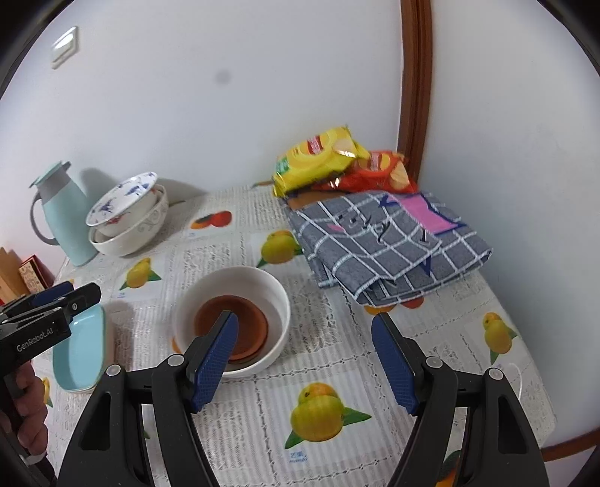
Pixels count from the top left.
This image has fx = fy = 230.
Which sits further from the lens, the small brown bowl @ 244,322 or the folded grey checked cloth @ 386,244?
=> folded grey checked cloth
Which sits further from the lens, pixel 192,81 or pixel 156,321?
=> pixel 192,81
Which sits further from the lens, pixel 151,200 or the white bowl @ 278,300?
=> pixel 151,200
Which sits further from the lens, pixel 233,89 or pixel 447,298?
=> pixel 233,89
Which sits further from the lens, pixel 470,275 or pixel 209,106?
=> pixel 209,106
